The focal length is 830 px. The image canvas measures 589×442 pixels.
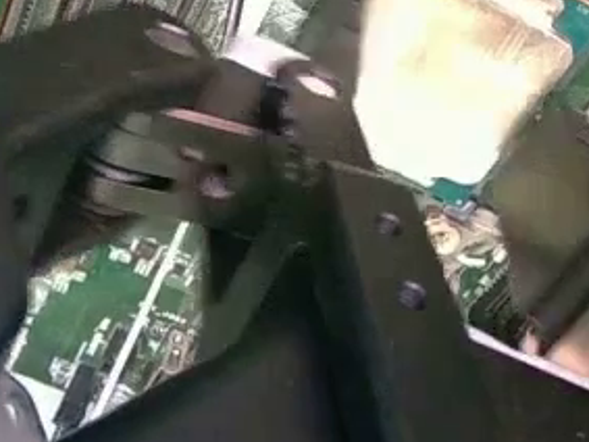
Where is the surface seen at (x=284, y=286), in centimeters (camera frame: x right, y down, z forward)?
(-0.1, 0.7, 8.9)

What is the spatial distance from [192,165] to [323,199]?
2.2 cm

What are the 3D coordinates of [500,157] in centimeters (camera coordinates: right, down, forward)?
(4.2, -1.3, 16.5)

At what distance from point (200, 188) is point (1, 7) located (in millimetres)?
78

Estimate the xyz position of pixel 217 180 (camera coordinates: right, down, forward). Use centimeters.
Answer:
(-0.9, -0.5, 10.5)

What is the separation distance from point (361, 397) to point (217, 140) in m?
0.044

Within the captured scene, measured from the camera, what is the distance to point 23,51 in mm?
92

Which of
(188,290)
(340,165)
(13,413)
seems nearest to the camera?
(13,413)

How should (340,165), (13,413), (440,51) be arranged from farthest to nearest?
(440,51) → (340,165) → (13,413)

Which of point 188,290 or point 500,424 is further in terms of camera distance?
point 188,290

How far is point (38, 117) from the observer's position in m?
0.085

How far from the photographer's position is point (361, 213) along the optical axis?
0.086 metres

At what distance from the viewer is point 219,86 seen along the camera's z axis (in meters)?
0.112

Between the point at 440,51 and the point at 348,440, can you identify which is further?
the point at 440,51

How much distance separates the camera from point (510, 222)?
0.149m

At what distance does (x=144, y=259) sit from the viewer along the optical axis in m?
0.207

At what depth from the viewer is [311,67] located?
118 mm

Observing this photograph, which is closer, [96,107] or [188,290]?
[96,107]

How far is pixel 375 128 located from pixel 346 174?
7.5 cm

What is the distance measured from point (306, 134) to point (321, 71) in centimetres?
2.0

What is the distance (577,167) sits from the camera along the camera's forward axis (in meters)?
0.135

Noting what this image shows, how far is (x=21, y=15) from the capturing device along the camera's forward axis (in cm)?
16.3
